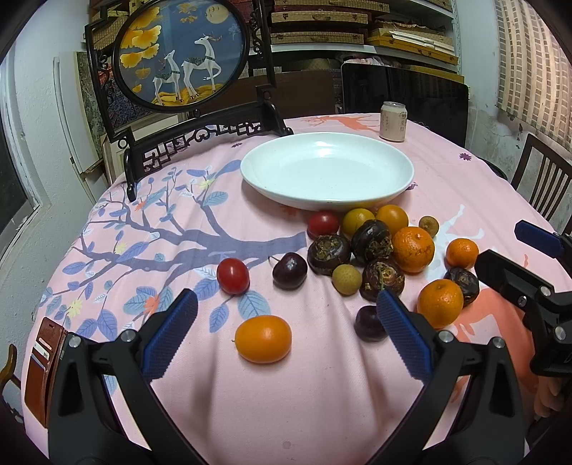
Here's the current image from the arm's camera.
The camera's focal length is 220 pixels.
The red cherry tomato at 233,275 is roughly 2.8 cm across.
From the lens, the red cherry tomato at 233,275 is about 17.9 cm away.
